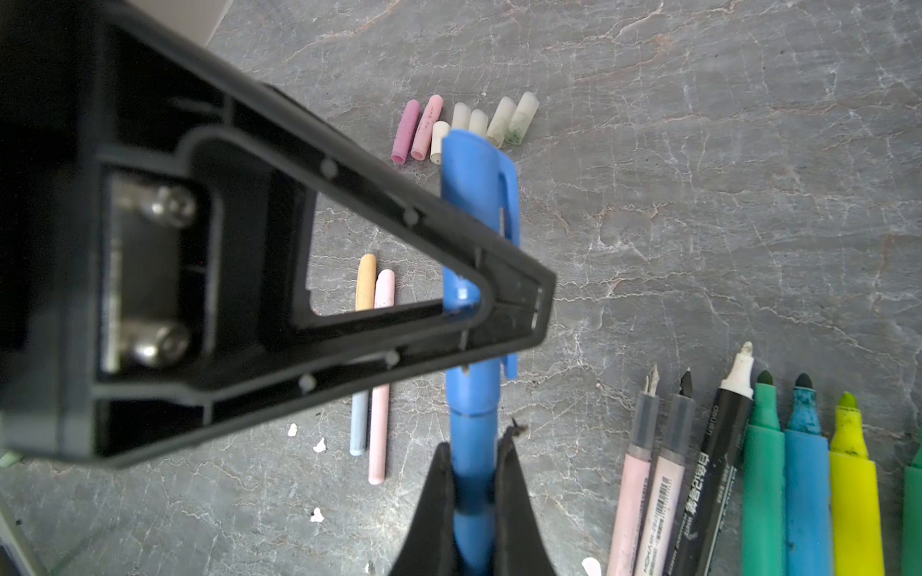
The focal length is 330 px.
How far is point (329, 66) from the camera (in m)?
0.382
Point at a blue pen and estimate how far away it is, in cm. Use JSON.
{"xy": [805, 442], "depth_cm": 14.6}
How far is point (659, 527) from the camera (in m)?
0.157
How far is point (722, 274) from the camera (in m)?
0.189
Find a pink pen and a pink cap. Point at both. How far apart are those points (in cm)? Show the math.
Pink pen: pixel (635, 474), depth ≈ 16.6 cm
Pink cap: pixel (433, 106), depth ≈ 29.1 cm
Gap across the image ≈ 26.4 cm
Depth gap = 29.1 - 16.6 = 12.5 cm
Straight-line distance = sqrt(gap across the image^2 + depth gap^2) = sqrt(26.4^2 + 12.5^2) = 29.2 cm
